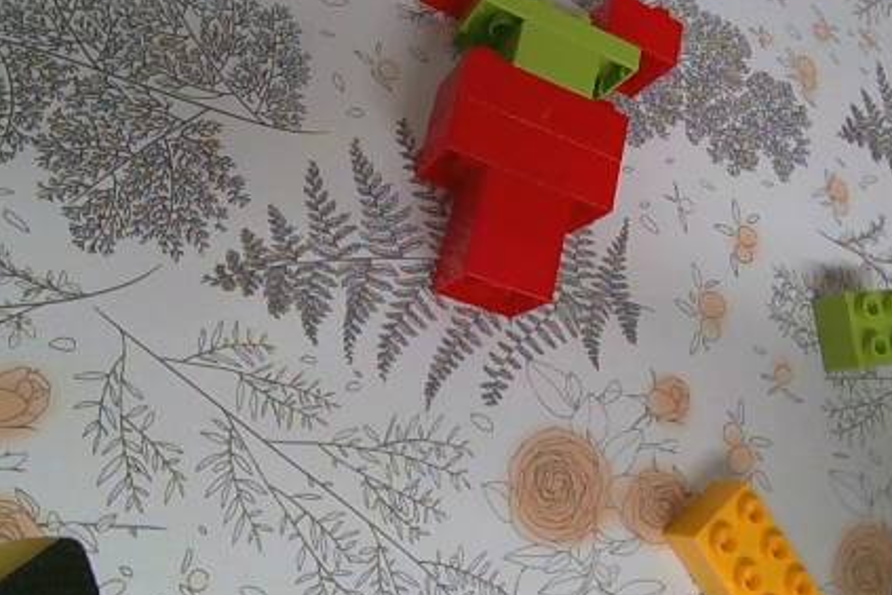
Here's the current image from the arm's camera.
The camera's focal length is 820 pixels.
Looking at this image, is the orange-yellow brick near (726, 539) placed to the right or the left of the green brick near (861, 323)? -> left
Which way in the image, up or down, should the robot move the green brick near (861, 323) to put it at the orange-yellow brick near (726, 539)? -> down
